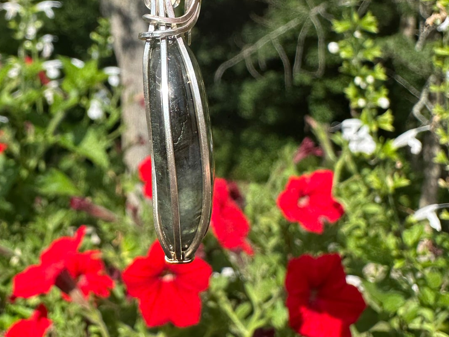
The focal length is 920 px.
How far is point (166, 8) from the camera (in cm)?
13.0
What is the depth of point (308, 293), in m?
0.185
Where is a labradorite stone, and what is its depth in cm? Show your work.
Pixel: (180, 139)
Edge pixels: (171, 38), (183, 249)
Size in the image = √((183 − 171)² + (249 − 38)²) = 211 px
True size ≈ 2.8 cm
Depth = focal length × true size ÷ size in the image = 920 × 2.8 ÷ 211 = 12.2 cm
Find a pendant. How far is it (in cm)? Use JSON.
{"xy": [175, 80], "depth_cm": 12.4}
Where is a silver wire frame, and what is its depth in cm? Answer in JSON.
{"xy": [164, 35], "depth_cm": 12.6}
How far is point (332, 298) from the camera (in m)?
0.184
